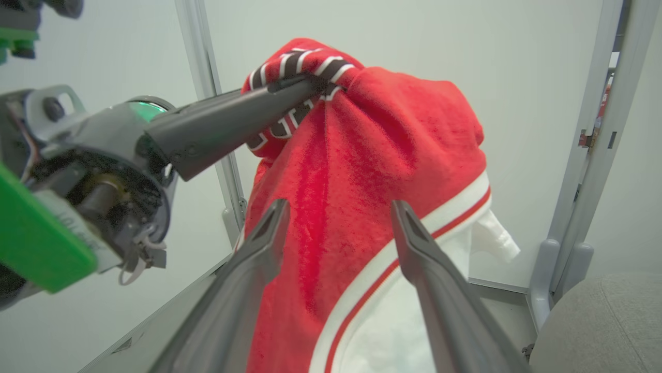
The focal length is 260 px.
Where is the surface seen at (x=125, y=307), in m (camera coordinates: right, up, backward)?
(-0.500, -0.295, -0.601)

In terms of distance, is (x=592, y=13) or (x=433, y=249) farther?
(x=592, y=13)

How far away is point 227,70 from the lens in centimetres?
78.1

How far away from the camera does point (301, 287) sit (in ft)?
0.392

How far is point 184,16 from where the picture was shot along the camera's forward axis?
2.166 ft

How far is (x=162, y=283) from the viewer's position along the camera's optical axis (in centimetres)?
68.4

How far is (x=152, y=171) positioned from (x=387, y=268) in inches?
4.32

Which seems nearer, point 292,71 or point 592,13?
point 292,71

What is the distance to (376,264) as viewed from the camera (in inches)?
4.67

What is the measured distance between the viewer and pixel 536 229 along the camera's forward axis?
59.2cm

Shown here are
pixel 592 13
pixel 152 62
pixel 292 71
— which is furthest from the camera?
pixel 152 62

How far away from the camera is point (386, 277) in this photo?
0.393ft

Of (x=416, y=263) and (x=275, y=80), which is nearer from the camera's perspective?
(x=416, y=263)

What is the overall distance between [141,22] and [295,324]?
30.21 inches

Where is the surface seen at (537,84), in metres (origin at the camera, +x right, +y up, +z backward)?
(0.421, 0.208, -0.500)

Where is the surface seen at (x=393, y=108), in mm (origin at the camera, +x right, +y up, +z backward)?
(28, 35, -114)

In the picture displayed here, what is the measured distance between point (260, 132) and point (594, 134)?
0.681 m

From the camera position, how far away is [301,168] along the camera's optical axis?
0.408 feet

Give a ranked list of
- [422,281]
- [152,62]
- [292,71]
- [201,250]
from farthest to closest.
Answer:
[201,250] → [152,62] → [292,71] → [422,281]

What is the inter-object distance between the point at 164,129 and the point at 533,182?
701 millimetres

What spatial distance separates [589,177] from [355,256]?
67.4 cm

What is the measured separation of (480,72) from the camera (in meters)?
0.532

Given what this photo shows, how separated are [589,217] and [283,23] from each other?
0.866 meters
